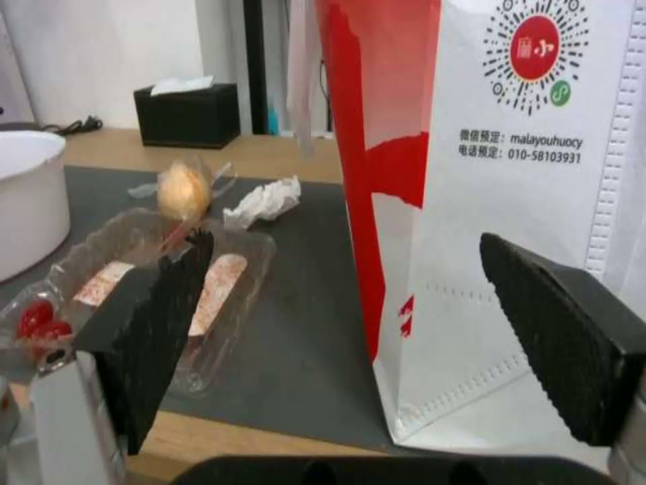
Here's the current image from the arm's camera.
The image puts pixel [513, 379] at a depth of 0.194 m.
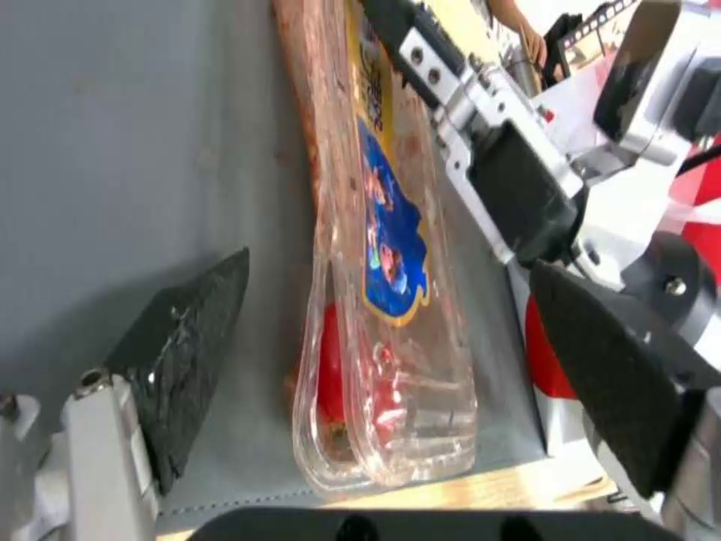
The image puts pixel [212, 35] at a depth of 0.145 m.
